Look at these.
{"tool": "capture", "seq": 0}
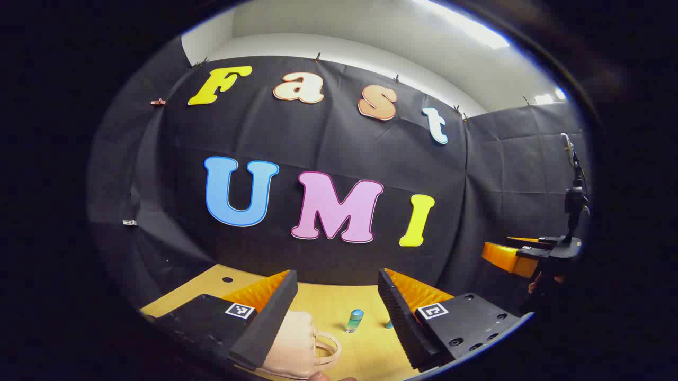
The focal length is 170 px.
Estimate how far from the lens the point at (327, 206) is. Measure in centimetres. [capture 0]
~66.7 centimeters
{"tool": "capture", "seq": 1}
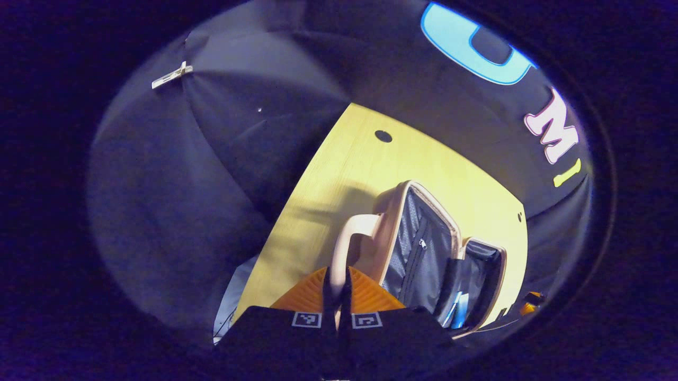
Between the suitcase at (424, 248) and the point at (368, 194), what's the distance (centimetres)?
~17.4 centimeters
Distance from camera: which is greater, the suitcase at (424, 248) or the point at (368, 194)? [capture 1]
the point at (368, 194)
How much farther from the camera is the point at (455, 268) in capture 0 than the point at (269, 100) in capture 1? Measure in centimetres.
31.2 centimeters
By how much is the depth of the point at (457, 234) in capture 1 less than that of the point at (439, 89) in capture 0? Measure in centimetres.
55.8 centimeters
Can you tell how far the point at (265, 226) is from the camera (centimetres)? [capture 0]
~64.7 centimeters
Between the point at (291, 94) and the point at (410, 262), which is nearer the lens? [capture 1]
the point at (410, 262)
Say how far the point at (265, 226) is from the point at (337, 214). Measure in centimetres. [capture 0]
~30.7 centimeters
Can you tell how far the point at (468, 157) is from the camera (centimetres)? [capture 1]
~50.5 centimeters
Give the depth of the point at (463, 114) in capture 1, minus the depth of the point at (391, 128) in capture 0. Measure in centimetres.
-37.2 centimeters
